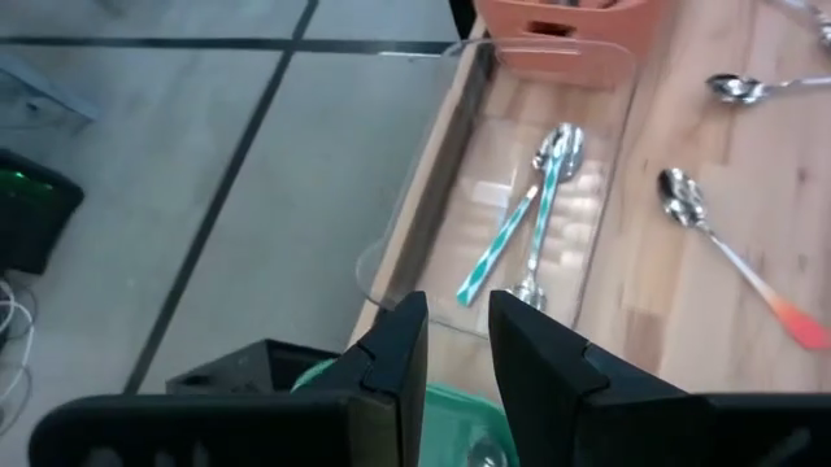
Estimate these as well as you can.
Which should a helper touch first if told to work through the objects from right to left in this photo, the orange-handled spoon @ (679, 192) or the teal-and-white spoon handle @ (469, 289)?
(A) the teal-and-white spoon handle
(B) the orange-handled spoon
(B)
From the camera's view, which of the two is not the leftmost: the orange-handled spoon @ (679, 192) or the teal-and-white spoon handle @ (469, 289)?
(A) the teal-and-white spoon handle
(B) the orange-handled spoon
(B)
